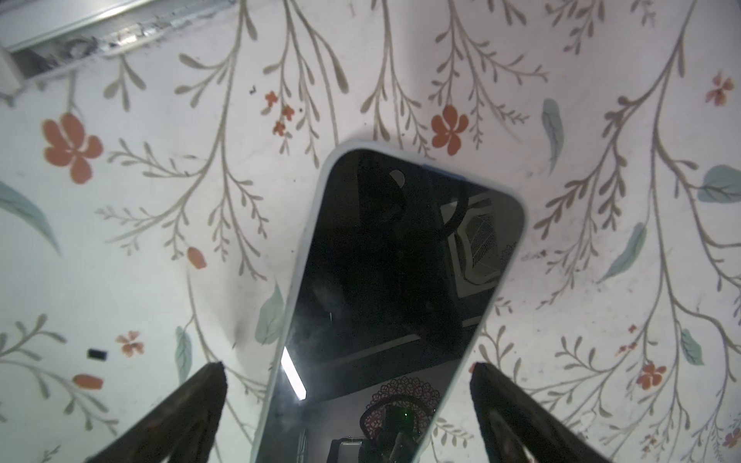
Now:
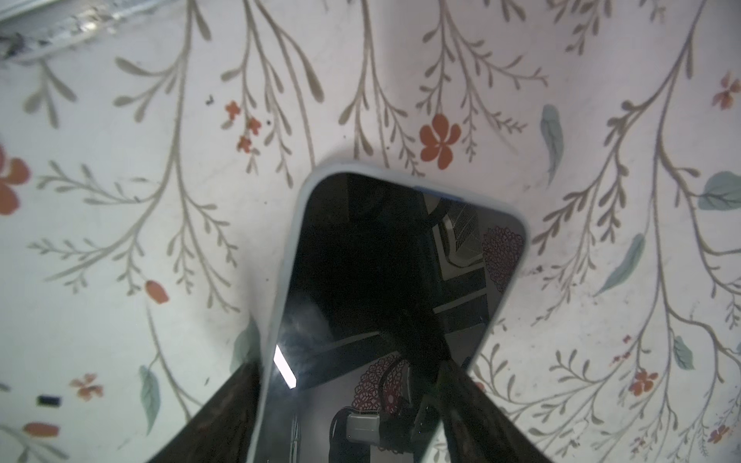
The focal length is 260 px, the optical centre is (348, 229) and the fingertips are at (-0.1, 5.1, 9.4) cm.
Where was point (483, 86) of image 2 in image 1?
[488, 81]
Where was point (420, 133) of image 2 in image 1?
[432, 122]
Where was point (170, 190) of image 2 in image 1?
[214, 166]
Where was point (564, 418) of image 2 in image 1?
[571, 408]
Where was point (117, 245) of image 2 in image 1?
[167, 214]
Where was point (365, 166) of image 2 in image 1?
[381, 145]
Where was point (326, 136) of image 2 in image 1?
[349, 122]
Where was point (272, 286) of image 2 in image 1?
[295, 256]
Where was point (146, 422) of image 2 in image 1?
[178, 381]
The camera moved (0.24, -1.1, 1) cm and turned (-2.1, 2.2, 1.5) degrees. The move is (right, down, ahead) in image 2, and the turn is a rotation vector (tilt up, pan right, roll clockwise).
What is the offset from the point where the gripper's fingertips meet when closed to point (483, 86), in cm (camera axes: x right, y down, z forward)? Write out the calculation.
Match in image 1: (488, 81)
Lens distortion: small, but non-square pixels can throw off triangulation
Depth by eye ≈ 7.6 cm
Right of the camera ≈ 4.0 cm
Down from the camera ≈ -3.9 cm
From the fingertips = (right, down, depth) - fingertips = (4.0, -3.9, 7.6) - (-0.1, 5.1, 9.4) = (4.1, -9.0, -1.8) cm
If I closed now, would that point be between the fingertips? no
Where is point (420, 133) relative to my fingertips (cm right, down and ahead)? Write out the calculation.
Match in image 1: (432, 122)
Lens distortion: small
Without the rotation = (432, 122) rotated by (2.1, -2.2, -1.5) degrees = (419, 110)
Disparity in y = 110 - 133 = -23 px
Pixels from centre = 110 - 229 = -119 px
Depth = (focal length × move down - pixels from centre × move ahead) / disparity = (260 × (-1.1) - (-119) × 1) / (-23) = (-286 - (-119)) / (-23) = -167 / (-23) = 7.3 cm
Right of the camera ≈ 2.0 cm
Down from the camera ≈ -2.5 cm
From the fingertips = (right, down, depth) - fingertips = (2.0, -2.5, 7.3) - (-0.1, 5.1, 9.4) = (2.1, -7.6, -2.1) cm
If I closed now, would that point be between the fingertips? no
